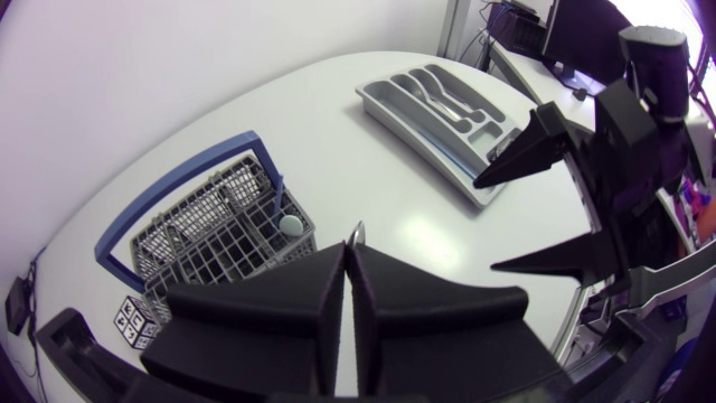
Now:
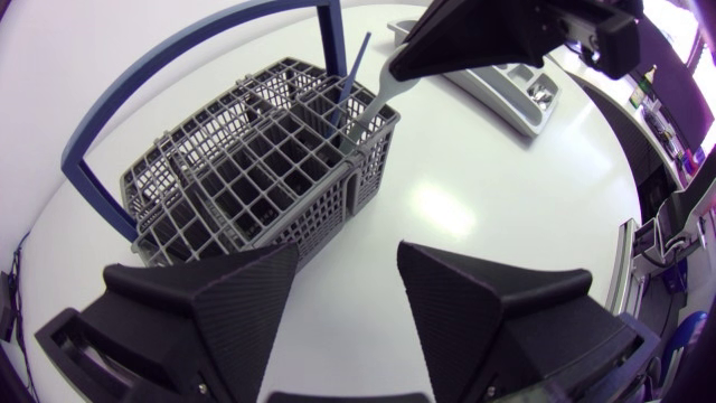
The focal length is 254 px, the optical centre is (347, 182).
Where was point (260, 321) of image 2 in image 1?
on the gripper
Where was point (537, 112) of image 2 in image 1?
hidden
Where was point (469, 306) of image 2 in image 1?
on the gripper
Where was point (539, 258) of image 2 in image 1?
hidden
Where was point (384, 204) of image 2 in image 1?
hidden
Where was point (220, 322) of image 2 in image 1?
on the gripper
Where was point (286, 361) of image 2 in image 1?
hidden
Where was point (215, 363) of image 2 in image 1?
on the gripper
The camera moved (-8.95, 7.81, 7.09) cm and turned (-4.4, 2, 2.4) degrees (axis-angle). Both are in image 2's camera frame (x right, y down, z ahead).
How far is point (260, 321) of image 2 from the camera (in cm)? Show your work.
Match in image 1: it moves with the camera, so can't triangulate
Depth by eye ≈ 6.7 cm
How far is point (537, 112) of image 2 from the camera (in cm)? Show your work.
Match in image 1: hidden, so can't triangulate
Depth by eye ≈ 36.0 cm
